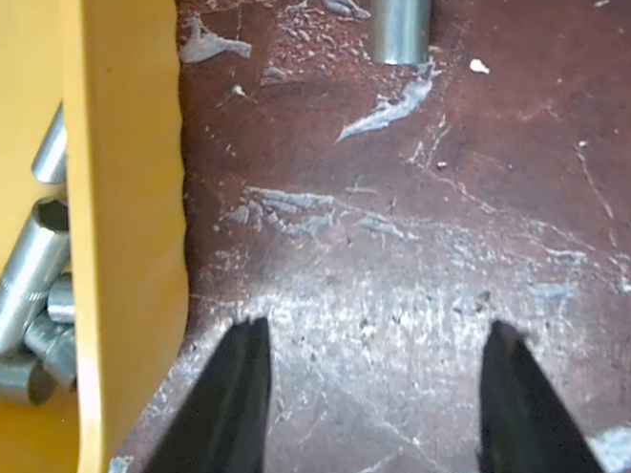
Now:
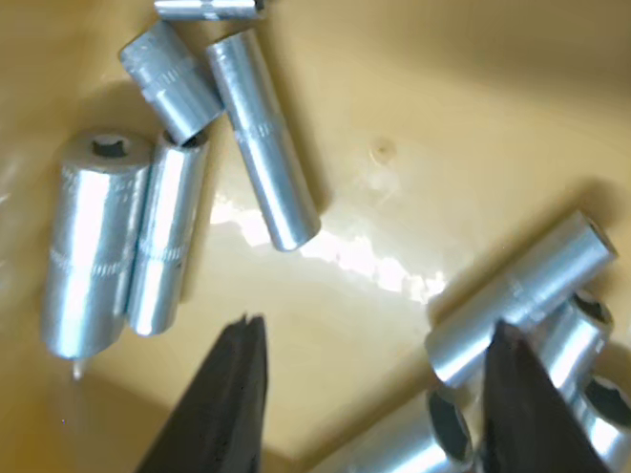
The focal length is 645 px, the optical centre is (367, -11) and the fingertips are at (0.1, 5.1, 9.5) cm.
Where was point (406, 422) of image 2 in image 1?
[27, 228]
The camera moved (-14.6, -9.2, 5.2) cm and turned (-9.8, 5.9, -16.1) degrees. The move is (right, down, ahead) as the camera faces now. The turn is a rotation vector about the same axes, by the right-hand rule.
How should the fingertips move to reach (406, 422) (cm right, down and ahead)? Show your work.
Match in image 1: (27, 228)
Lens distortion: small
Without the rotation = (27, 228) rotated by (9.8, -5.9, 16.1) degrees = (-89, 8)
Disparity in x = -89 − 406 = -495 px
Pixels from centre = -89 − 367 = -456 px
Depth = (focal length × move right − pixels from centre × move ahead) ÷ disparity = (645 × (-14.6) − (-456) × 5.2) ÷ (-495) = (-9417 − (-2371.2)) ÷ (-495) = -7045.8 ÷ (-495) = 14.2 cm
Right of the camera ≈ 0.9 cm
Down from the camera ≈ 8.9 cm
From the fingertips = (right, down, depth) − fingertips = (0.9, 8.9, 14.2) − (0.1, 5.1, 9.5) = (0.8, 3.8, 4.7) cm
Would closing now pinch that exact spot? no
